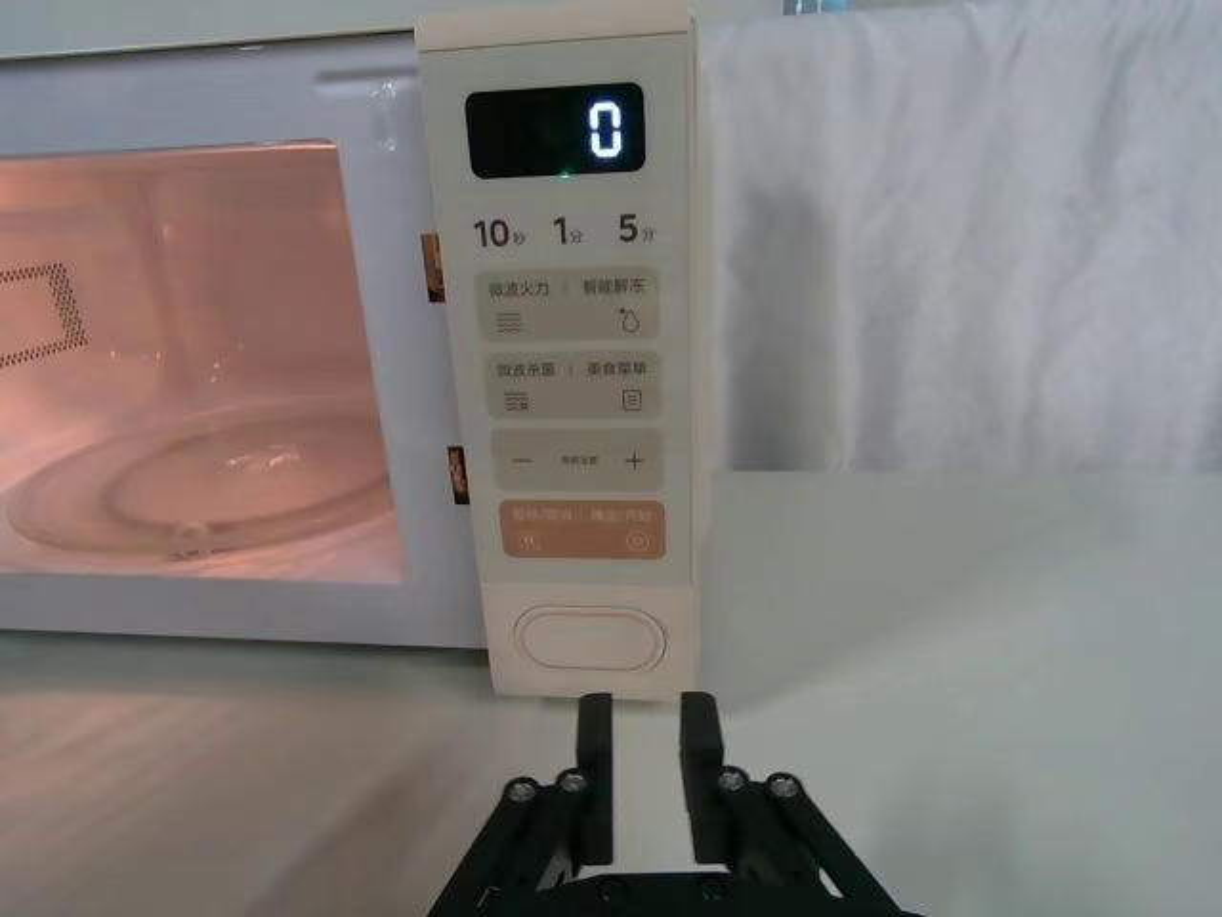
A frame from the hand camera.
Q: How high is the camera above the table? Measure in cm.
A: Approx. 21.3 cm.
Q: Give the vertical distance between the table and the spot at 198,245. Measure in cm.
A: Approx. 15.7 cm.
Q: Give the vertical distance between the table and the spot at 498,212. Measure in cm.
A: Approx. 19.6 cm.
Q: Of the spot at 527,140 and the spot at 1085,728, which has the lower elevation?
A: The spot at 1085,728.
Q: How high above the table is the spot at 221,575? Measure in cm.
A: Approx. 4.5 cm.
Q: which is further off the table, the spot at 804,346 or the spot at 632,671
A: The spot at 804,346.
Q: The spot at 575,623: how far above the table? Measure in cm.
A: Approx. 4.9 cm.
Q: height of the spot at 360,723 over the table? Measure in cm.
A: Approx. 0.0 cm.
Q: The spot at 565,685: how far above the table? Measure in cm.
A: Approx. 1.9 cm.
